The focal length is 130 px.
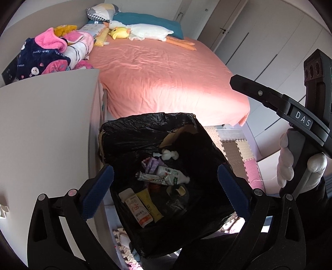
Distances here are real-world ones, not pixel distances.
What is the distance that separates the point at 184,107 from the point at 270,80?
1.60 metres

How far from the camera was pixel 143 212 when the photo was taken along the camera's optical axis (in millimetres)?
387

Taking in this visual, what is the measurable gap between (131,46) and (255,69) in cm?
191.1

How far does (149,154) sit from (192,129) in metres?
0.21

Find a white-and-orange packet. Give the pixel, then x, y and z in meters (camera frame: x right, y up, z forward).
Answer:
(138, 210), at (-0.100, -0.275, 0.387)

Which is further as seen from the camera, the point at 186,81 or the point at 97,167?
the point at 186,81

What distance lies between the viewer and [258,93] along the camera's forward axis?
0.10 metres

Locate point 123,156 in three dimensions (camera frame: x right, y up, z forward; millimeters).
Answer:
(-154, -88, 444)

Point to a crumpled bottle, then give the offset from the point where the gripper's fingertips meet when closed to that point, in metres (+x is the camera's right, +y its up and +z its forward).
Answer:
(172, 176), offset (0.024, -0.139, 0.352)

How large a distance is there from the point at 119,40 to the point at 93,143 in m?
1.22

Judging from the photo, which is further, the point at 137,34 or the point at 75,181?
the point at 137,34

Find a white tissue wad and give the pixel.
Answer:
[166, 155]

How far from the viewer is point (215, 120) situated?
1.28 meters

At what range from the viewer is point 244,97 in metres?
1.22

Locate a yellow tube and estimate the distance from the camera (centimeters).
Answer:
(150, 204), 41.1 centimeters

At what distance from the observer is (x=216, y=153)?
1.289 ft

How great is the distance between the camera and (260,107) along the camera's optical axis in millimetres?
1605

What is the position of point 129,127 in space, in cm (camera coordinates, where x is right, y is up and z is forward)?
(-10.8, 1.4, 36.5)

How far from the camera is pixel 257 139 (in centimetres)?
171.0

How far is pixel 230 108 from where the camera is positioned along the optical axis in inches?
45.37
